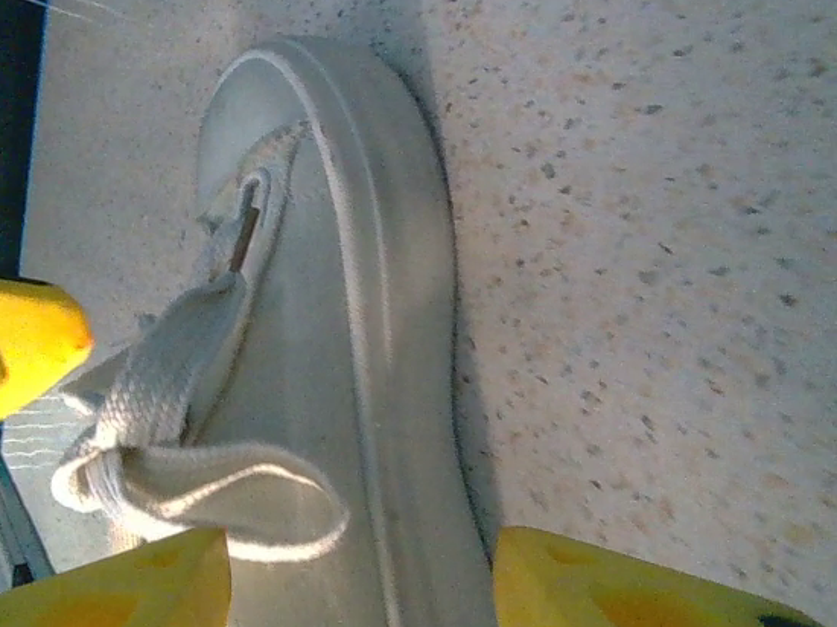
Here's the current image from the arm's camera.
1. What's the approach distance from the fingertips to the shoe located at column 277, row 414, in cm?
About 5 centimetres
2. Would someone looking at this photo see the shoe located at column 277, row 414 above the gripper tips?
Yes
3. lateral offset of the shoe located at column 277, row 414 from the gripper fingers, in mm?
20 millimetres left
